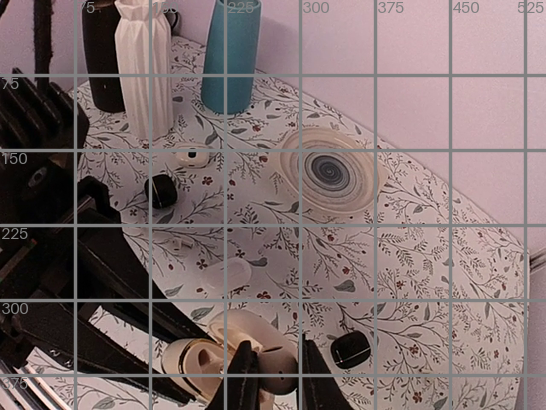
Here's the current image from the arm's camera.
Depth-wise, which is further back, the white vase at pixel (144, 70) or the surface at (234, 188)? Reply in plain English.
It's the surface at (234, 188).
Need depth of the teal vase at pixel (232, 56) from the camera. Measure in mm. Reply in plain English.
Roughly 422 millimetres from the viewpoint.
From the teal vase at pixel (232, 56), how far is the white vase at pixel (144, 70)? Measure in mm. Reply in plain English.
About 146 millimetres, straight-line.
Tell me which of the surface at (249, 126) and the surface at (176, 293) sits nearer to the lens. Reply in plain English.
Pretty sure it's the surface at (176, 293).
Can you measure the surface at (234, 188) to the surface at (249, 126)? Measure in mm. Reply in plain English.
That's roughly 144 millimetres.
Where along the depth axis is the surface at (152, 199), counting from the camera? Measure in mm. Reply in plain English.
Its depth is about 388 millimetres.
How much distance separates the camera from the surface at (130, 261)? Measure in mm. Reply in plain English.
The camera is 116 millimetres from the surface at (130, 261).
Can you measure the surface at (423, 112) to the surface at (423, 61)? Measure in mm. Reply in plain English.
Around 105 millimetres.
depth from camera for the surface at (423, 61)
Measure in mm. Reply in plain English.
Its depth is about 435 millimetres.
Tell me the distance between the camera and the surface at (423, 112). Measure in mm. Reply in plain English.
Roughly 504 millimetres.
